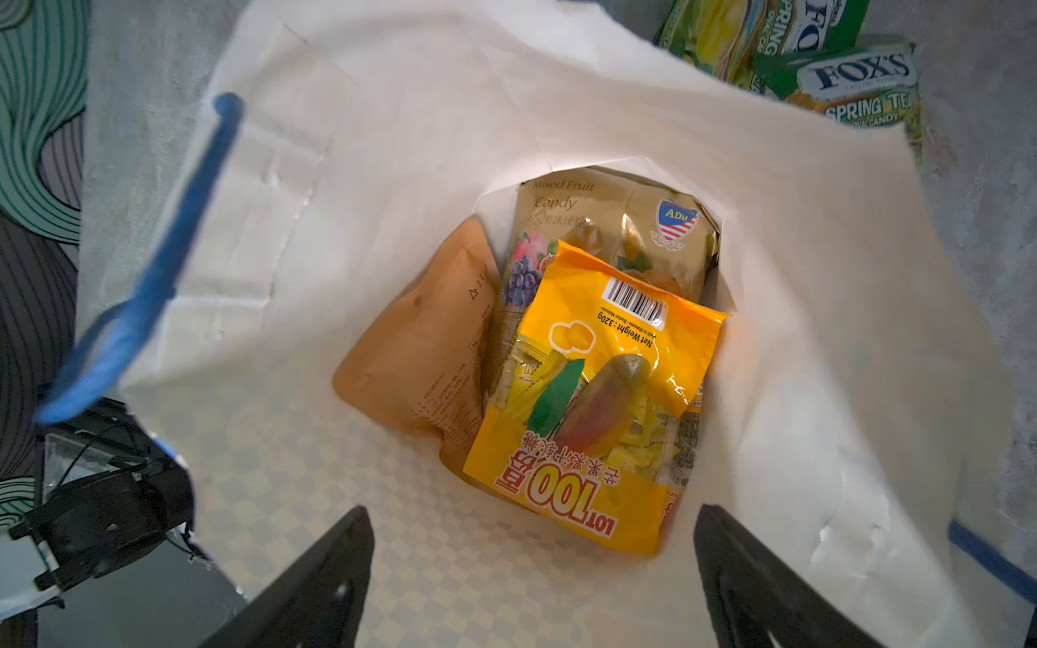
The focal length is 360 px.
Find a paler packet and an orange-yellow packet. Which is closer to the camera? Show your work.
Paler packet: at (405, 376), depth ≈ 28.2 cm
Orange-yellow packet: at (574, 449), depth ≈ 24.0 cm
Compare the depths: 24.0 < 28.2
Closer to the camera: orange-yellow packet
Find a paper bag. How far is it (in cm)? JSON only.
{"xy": [416, 104], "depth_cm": 19.0}
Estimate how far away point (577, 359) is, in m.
0.25
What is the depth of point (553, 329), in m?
0.24
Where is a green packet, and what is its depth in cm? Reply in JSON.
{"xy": [714, 32], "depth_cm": 29.5}
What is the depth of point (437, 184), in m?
0.26
